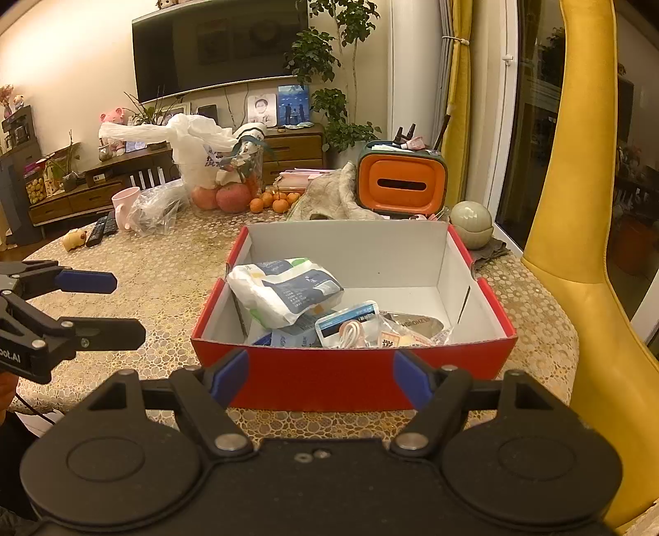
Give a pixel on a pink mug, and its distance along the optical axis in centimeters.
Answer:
[126,206], 62.3 centimeters

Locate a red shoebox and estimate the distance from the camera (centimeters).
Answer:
(474,359), 23.5 centimeters

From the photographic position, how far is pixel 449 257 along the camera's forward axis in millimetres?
386

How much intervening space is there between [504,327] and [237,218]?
59.5 cm

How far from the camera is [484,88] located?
1175mm

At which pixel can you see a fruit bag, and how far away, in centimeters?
[214, 165], 62.3 centimeters

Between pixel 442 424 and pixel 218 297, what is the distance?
26.4 centimetres

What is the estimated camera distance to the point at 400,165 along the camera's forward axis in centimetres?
57.4

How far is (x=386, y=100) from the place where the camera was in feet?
5.467

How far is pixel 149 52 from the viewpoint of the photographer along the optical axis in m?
1.375

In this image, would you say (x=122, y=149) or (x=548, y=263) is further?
(x=122, y=149)

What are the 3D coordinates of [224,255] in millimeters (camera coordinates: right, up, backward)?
(-184, 48, -547)

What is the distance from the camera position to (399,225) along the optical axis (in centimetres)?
39.2

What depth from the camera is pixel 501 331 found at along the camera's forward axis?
0.245 metres

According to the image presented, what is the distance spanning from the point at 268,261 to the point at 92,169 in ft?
6.839

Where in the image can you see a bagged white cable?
(350, 328)

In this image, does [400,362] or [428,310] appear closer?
[400,362]

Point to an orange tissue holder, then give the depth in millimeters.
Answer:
[402,184], 597 millimeters

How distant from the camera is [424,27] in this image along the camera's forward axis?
3.765 ft

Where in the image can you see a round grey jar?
(472, 223)

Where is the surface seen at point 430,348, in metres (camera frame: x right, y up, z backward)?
(0.082, -0.051, -0.222)

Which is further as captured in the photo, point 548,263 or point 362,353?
point 548,263

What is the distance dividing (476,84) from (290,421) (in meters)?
1.703
